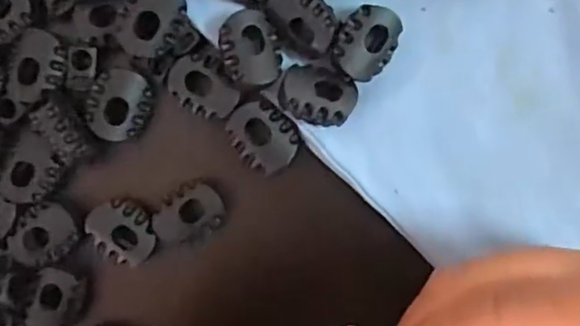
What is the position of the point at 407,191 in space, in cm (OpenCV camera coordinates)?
(3.5, 0.8, 17.9)

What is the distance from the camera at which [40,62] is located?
0.590 feet

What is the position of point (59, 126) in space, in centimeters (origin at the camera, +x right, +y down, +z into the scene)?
(-6.8, -1.1, 18.1)

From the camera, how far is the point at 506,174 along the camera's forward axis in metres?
0.179

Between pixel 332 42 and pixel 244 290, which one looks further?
pixel 244 290

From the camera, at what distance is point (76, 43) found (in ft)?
0.589

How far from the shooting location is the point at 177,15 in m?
0.169

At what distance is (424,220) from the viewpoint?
178mm

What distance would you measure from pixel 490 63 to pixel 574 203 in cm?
4.8

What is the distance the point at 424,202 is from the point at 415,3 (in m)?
0.058

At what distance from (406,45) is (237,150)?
0.190 ft

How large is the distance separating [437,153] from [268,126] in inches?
1.99

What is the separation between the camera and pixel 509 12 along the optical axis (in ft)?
0.582

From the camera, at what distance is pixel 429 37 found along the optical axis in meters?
0.178

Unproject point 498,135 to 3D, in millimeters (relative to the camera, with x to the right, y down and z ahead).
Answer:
(62, -8, 179)

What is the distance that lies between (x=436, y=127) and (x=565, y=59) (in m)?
0.042

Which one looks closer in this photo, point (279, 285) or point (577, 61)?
point (577, 61)

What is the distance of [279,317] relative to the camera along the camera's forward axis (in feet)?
0.646

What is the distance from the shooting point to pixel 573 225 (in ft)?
0.583
